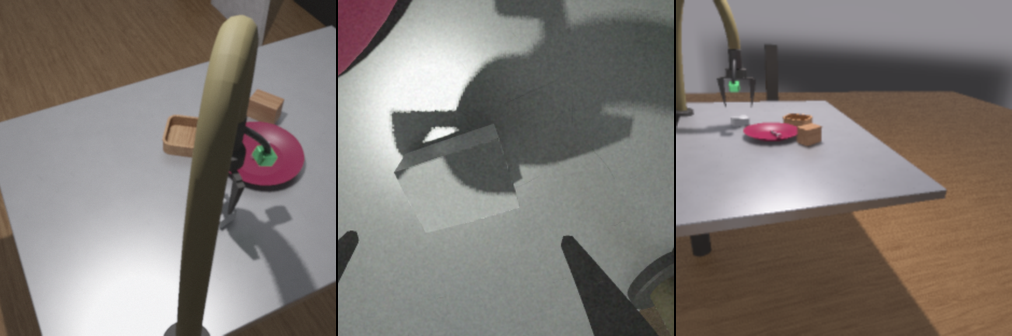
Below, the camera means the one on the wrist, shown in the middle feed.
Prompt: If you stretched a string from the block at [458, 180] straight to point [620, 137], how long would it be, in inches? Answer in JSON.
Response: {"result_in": 4.7}

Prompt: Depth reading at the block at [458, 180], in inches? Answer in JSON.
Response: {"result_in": 5.3}

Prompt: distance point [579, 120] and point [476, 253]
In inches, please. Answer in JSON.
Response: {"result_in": 5.2}

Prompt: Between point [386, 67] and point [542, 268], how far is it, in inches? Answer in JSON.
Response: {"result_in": 8.2}

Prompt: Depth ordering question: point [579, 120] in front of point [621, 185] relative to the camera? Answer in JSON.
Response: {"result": true}

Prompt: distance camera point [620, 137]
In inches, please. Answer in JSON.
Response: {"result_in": 6.7}

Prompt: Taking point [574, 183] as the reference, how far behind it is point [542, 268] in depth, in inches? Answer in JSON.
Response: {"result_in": 1.4}

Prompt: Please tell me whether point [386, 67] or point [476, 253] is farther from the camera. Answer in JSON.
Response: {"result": "point [476, 253]"}

